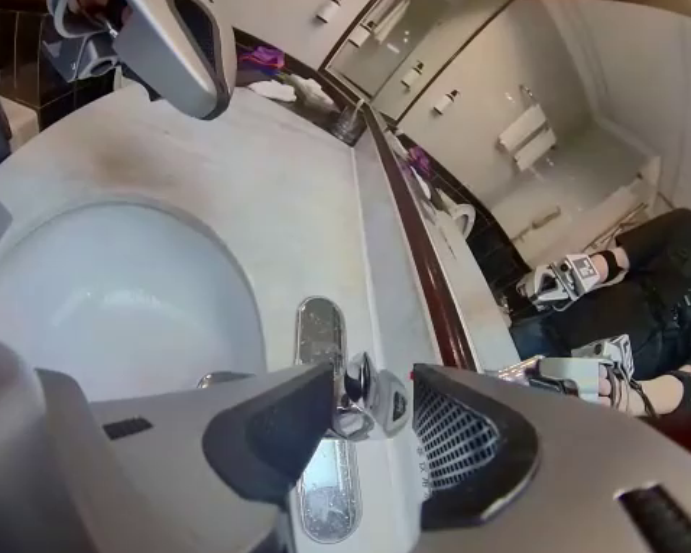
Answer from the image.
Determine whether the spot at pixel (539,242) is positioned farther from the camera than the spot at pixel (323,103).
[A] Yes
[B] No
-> A
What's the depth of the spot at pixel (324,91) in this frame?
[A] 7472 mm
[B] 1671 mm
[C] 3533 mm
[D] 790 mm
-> D
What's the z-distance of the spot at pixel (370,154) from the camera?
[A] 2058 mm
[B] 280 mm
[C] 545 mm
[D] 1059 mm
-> C
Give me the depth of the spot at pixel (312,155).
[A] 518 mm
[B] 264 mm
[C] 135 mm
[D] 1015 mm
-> A
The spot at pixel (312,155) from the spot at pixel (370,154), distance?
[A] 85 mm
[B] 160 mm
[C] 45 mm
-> B
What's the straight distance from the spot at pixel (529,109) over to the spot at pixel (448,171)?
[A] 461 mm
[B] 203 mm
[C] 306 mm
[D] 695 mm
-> D
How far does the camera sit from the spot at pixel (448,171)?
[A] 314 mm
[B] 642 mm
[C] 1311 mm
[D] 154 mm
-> C
